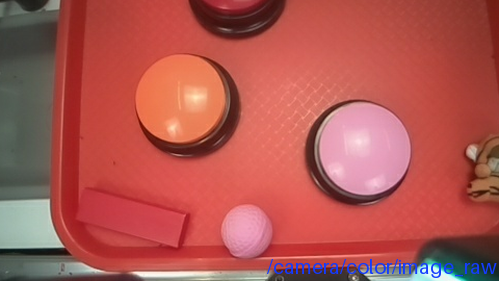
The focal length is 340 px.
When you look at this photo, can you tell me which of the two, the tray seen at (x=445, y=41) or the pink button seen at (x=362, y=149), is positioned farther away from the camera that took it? tray
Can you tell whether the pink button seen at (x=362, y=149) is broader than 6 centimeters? yep
